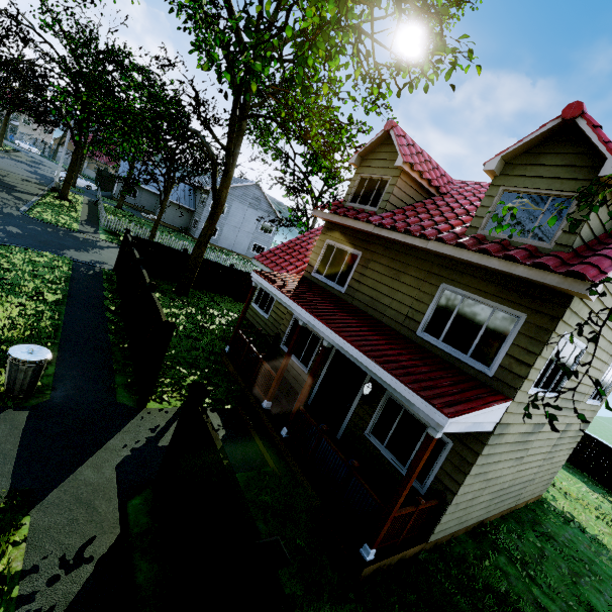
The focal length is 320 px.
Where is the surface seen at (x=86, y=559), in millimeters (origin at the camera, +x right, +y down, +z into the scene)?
(-3007, 3483, 4426)

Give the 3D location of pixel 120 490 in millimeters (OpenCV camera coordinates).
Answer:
(-3193, 3183, 5581)

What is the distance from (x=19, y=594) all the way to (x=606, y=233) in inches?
433

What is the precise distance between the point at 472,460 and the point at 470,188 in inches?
347

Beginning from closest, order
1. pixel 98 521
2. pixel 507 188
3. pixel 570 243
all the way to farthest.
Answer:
pixel 98 521, pixel 570 243, pixel 507 188

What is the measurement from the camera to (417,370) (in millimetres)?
6396

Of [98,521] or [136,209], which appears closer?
[98,521]

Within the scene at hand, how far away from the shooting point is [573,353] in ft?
23.5

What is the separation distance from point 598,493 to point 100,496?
20.1 meters

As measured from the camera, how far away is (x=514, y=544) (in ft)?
27.3

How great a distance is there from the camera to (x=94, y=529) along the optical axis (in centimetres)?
483

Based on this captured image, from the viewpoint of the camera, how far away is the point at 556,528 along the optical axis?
10.1 metres

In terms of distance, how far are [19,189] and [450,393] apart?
114 ft

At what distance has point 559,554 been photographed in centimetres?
879

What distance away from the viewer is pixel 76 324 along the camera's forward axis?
401 inches

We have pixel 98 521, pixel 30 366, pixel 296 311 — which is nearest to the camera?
pixel 98 521

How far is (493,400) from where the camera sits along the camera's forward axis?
5.88 metres

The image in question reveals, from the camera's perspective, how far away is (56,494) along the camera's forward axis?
5086mm

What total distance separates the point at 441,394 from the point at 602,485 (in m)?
17.9

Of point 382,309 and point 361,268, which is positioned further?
point 361,268

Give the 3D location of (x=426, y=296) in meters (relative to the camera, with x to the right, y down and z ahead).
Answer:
(3.02, -0.24, 8.03)

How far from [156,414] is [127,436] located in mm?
965

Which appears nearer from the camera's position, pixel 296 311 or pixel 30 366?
pixel 30 366
